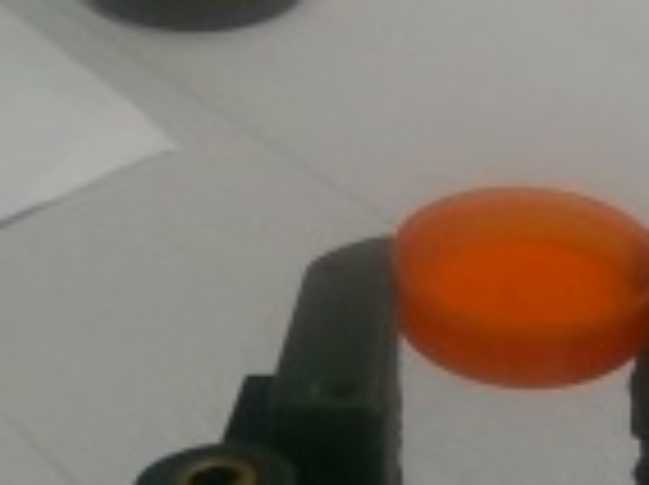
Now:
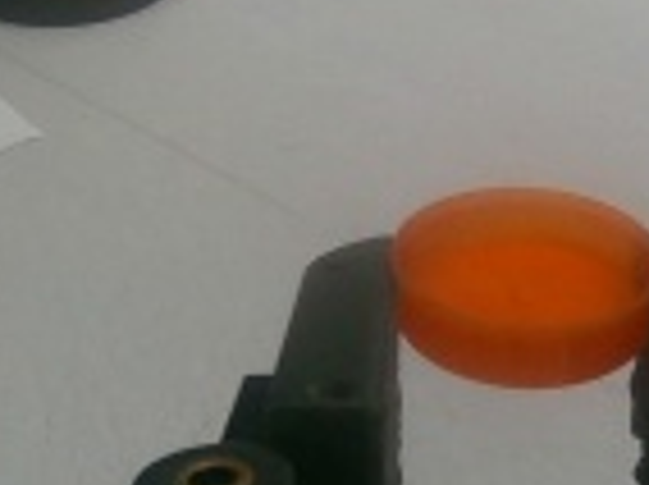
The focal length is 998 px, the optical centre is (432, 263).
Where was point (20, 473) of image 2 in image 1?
out of view
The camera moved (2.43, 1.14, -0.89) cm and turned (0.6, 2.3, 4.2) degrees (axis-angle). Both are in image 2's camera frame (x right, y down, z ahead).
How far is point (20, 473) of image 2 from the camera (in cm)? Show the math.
Same point in image 1: out of view, so can't triangulate
Depth ≈ 17.5 cm
